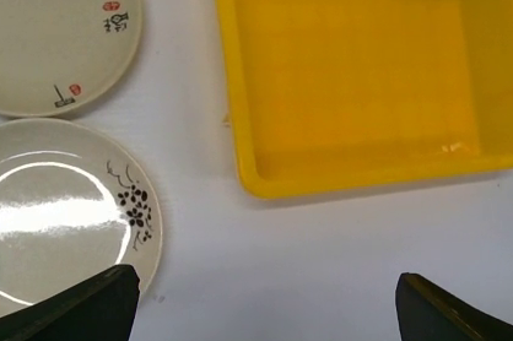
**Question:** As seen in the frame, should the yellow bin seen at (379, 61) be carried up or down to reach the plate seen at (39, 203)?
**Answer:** down

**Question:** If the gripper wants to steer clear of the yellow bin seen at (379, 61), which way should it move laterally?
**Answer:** left

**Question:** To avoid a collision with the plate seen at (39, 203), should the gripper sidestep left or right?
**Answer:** right

